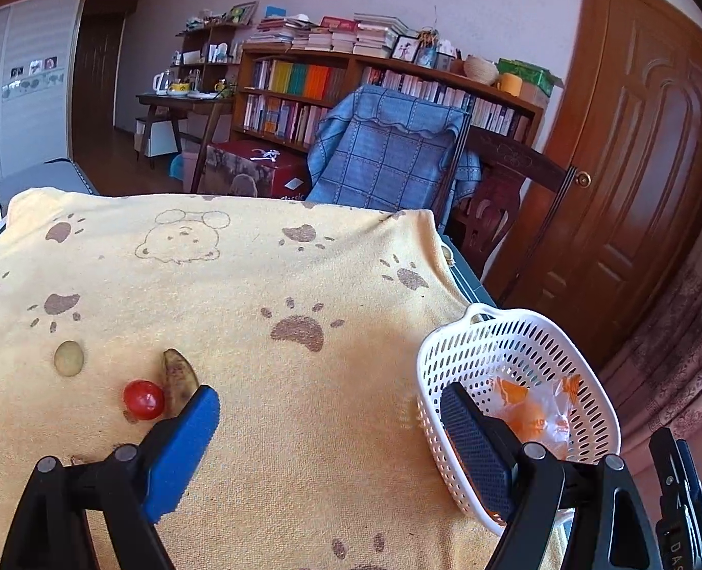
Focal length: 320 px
Could you check which is nearer to the camera, the point at (589, 224) or the point at (254, 37)?
The point at (589, 224).

Of the point at (459, 399) and the point at (546, 197), which one is farther from the camera?
The point at (546, 197).

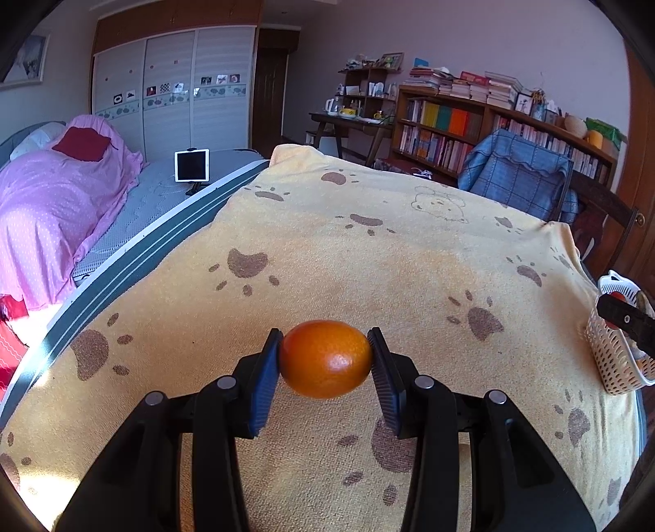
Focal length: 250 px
Could you check which is nearer to the camera, the point at (510, 190) or the point at (326, 152)?
The point at (510, 190).

Of the point at (244, 136) and the point at (487, 382), which one is farther from the camera?
The point at (244, 136).

